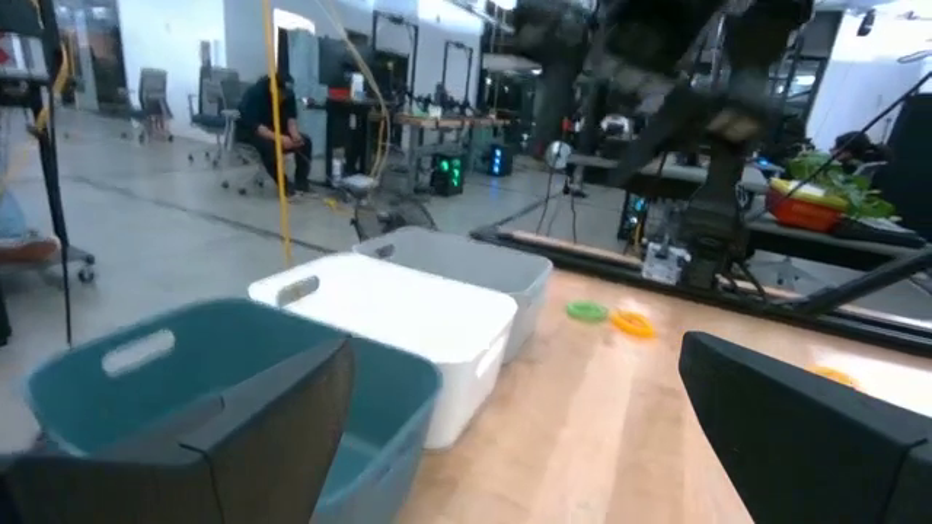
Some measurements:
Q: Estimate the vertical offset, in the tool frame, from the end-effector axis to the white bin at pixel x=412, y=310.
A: It's 14.2 centimeters down in the gripper's frame.
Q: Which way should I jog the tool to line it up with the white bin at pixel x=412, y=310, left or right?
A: Looks like left.
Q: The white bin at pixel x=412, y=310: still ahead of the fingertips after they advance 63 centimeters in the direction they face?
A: no
